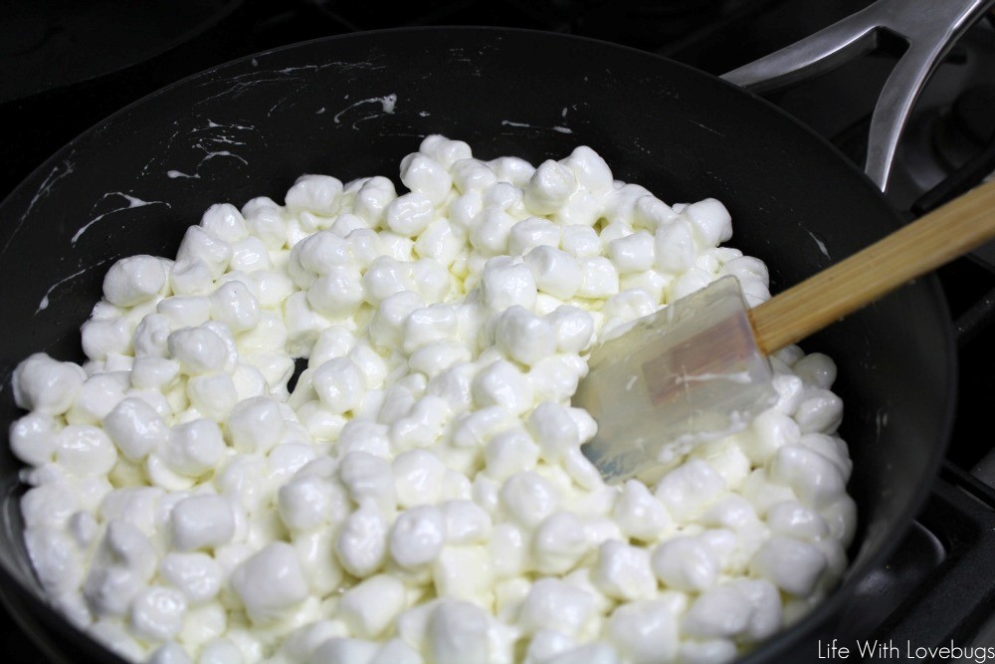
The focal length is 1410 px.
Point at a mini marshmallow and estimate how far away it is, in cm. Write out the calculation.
Pixel: (270, 582)
Endpoints: (251, 619), (289, 545)
Apparent size = √((289 − 251)² + (619 − 545)²) = 83 px
Actual size ≈ 1.5 cm
Distance from the camera = focal length × actual size ÷ apparent size = 1410 × 1.5 ÷ 83 = 25.5 cm
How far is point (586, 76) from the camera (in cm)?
32.9
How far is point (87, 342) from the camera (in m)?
0.303
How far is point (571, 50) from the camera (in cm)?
32.6
